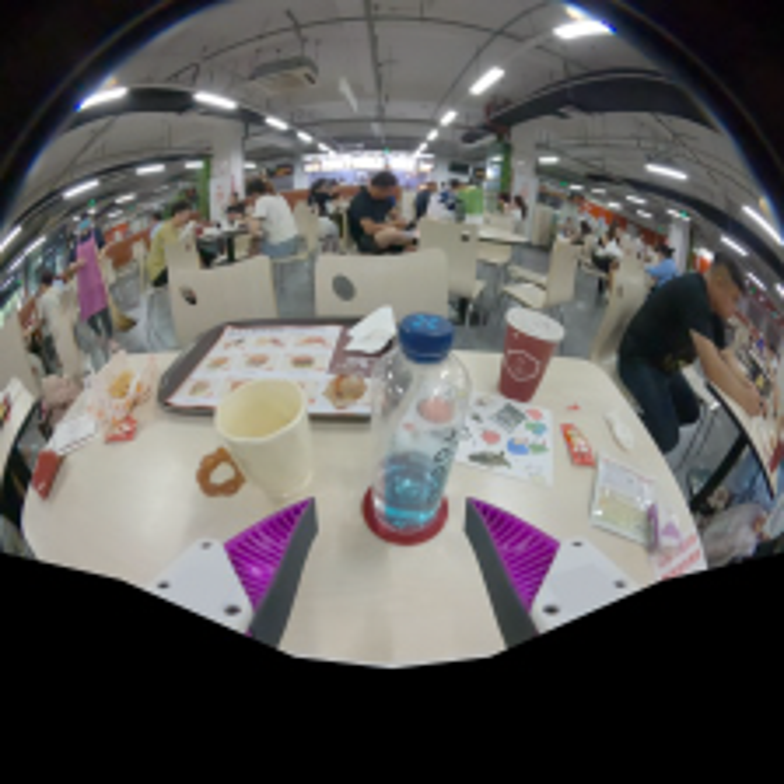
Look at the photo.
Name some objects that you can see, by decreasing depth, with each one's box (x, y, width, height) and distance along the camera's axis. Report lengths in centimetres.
beige chair: [164, 238, 39, 35]; 160.4 cm
beige chair: [504, 242, 77, 80]; 159.2 cm
beige chair: [420, 217, 66, 109]; 152.6 cm
beige chair: [592, 266, 56, 144]; 105.5 cm
beige chair: [315, 248, 133, 70]; 74.3 cm
beige chair: [168, 256, 108, 90]; 71.4 cm
crumpled white napkin: [346, 304, 50, 50]; 54.4 cm
sticker sheet: [168, 326, 210, 90]; 50.5 cm
brown serving tray: [158, 318, 238, 106]; 49.3 cm
crumpled white napkin: [606, 410, 28, 42]; 42.1 cm
sticker sheet: [458, 396, 95, 90]; 39.3 cm
red paper cup: [500, 308, 64, 94]; 38.3 cm
red sauce packet: [560, 424, 35, 42]; 36.8 cm
brown ring: [196, 448, 49, 49]; 33.3 cm
cream cup: [214, 378, 98, 122]; 31.9 cm
clear plastic packet: [592, 455, 66, 91]; 29.3 cm

